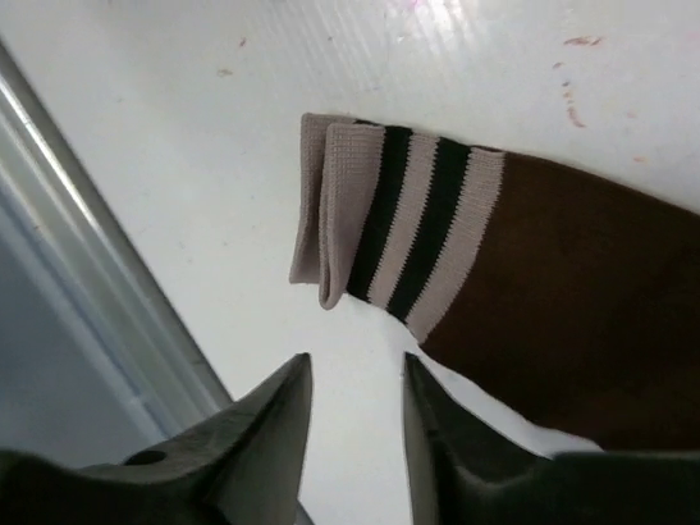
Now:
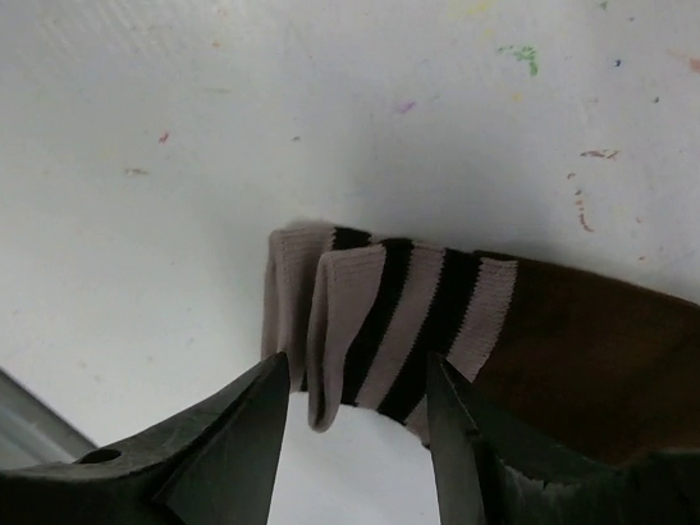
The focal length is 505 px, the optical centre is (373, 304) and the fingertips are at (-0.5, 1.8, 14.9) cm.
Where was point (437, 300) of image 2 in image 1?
[432, 189]
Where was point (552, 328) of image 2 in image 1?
[540, 229]
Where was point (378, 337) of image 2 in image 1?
[385, 227]
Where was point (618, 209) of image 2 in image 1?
[608, 102]
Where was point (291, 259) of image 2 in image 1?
[311, 135]
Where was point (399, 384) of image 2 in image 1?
[404, 280]
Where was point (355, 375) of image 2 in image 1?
[366, 265]
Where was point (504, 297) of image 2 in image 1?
[492, 189]
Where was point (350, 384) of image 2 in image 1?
[360, 273]
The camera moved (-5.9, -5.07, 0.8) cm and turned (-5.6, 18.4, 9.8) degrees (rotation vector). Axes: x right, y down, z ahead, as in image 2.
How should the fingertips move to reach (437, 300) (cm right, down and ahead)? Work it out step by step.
Match in image 1: (432, 189)
Lens distortion: small
With the camera's turn undone = (432, 189) rotated by (5.6, -18.4, -9.8) degrees = (242, 138)
Parallax in x = 242 - 437 = -195 px
Pixels from centre = 242 - 373 = -131 px
Depth = (focal length * move right - pixels from centre * move ahead) / parallax = (505 * (-5.9) - (-131) * 0.8) / (-195) = (-2979.5 - (-104.8)) / (-195) = -2874.7 / (-195) = 14.7 cm
Right of the camera = (x - centre x) * depth / focal length = (437 - 373) * 14.7 / 505 = 1.9 cm
Down from the camera = (y - centre y) * depth / focal length = (300 - 304) * 14.7 / 505 = -0.1 cm
Offset = (right, down, depth) - fingertips = (1.9, -0.1, 14.7) - (-0.5, 1.8, 14.9) = (2.4, -1.9, -0.2) cm
Would the fingertips close on that exact spot? maybe
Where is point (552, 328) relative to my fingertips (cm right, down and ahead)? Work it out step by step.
Match in image 1: (540, 229)
Lens distortion: small
With the camera's turn undone = (540, 229) rotated by (5.6, -18.4, -9.8) degrees = (356, 169)
Parallax in x = 356 - 552 = -196 px
Pixels from centre = 356 - 373 = -17 px
Depth = (focal length * move right - pixels from centre * move ahead) / parallax = (505 * (-5.9) - (-17) * 0.8) / (-196) = (-2979.5 - (-13.6)) / (-196) = -2965.9 / (-196) = 15.1 cm
Right of the camera = (x - centre x) * depth / focal length = (552 - 373) * 15.1 / 505 = 5.4 cm
Down from the camera = (y - centre y) * depth / focal length = (328 - 304) * 15.1 / 505 = 0.7 cm
Offset = (right, down, depth) - fingertips = (5.4, 0.7, 15.1) - (-0.5, 1.8, 14.9) = (5.9, -1.1, 0.2) cm
Would the fingertips close on that exact spot? no
